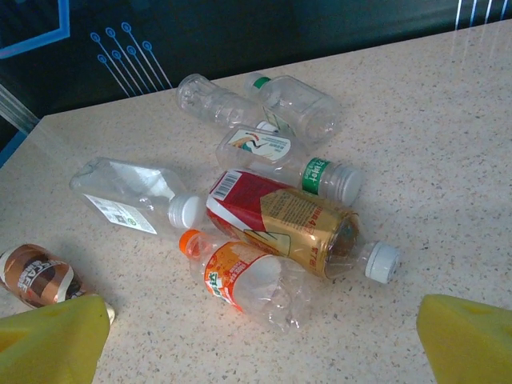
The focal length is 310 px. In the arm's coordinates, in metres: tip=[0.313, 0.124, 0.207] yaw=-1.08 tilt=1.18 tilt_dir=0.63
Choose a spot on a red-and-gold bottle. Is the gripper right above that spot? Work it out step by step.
Red-and-gold bottle: at (288, 220)
Where the gripper would land: below the picture
Error right in the picture ≈ -0.017 m
Error up in the picture ≈ 0.123 m
Picture right, in the arm's axes = (cos(yaw), sin(yaw)) = (cos(-1.08), sin(-1.08)) = (0.471, -0.882)
Picture up, in the arm's axes = (-sin(yaw), cos(yaw)) = (0.882, 0.471)
Move = error right × picture right + error up × picture up = -0.017 × (0.471, -0.882) + 0.123 × (0.882, 0.471) = (0.100, 0.073) m
New position = tip + move = (0.313, 0.124) + (0.100, 0.073) = (0.413, 0.197) m
Length of the move = √(0.100² + 0.073²) = 0.124 m
Lined up (within 0.02 m)? 0.124 ≥ 0.02, so no
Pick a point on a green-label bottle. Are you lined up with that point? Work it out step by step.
Green-label bottle: at (292, 156)
Where the gripper would land: below the picture
Error right in the picture ≈ -0.008 m
Error up in the picture ≈ 0.207 m
Picture right, in the arm's axes = (cos(yaw), sin(yaw)) = (cos(-1.08), sin(-1.08)) = (0.471, -0.882)
Picture up, in the arm's axes = (-sin(yaw), cos(yaw)) = (0.882, 0.471)
Move = error right × picture right + error up × picture up = -0.008 × (0.471, -0.882) + 0.207 × (0.882, 0.471) = (0.179, 0.105) m
New position = tip + move = (0.313, 0.124) + (0.179, 0.105) = (0.492, 0.229) m
Length of the move = √(0.179² + 0.105²) = 0.208 m
Lined up (within 0.02 m)? 0.208 ≥ 0.02, so no
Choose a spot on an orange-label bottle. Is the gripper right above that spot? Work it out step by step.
Orange-label bottle: at (248, 280)
Where the gripper would land: below the picture
Error right in the picture ≈ -0.054 m
Error up in the picture ≈ 0.077 m
Picture right, in the arm's axes = (cos(yaw), sin(yaw)) = (cos(-1.08), sin(-1.08)) = (0.471, -0.882)
Picture up, in the arm's axes = (-sin(yaw), cos(yaw)) = (0.882, 0.471)
Move = error right × picture right + error up × picture up = -0.054 × (0.471, -0.882) + 0.077 × (0.882, 0.471) = (0.042, 0.084) m
New position = tip + move = (0.313, 0.124) + (0.042, 0.084) = (0.355, 0.208) m
Length of the move = √(0.042² + 0.084²) = 0.094 m
Lined up (within 0.02 m)? 0.094 ≥ 0.02, so no
